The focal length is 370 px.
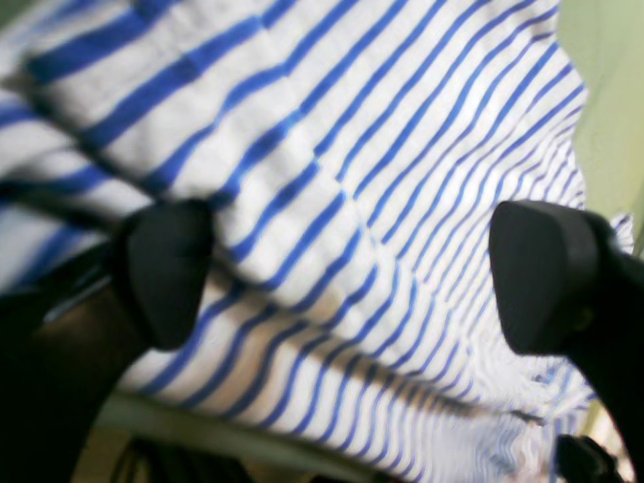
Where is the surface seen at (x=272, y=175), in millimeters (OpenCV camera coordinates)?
(-18, -24, 135)

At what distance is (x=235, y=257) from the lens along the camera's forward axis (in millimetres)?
133

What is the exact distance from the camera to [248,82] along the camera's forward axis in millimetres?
125

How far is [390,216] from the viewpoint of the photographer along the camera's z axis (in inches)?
7.89

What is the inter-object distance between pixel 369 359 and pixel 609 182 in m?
0.412

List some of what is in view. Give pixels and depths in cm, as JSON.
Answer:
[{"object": "striped fabric", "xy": [333, 134], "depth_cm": 16.6}]

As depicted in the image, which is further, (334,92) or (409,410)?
(409,410)

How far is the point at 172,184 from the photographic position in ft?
0.387

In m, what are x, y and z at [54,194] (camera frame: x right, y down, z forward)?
(-0.075, -0.013, 0.110)

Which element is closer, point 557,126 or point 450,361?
point 450,361

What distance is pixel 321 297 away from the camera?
0.497ft

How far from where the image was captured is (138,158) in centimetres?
11.2

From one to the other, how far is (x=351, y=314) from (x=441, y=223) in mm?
102

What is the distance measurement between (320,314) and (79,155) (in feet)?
0.325

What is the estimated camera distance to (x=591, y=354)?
68 mm

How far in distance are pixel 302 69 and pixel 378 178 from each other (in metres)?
0.065

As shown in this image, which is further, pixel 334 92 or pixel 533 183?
pixel 533 183

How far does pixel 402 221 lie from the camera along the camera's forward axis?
0.679ft
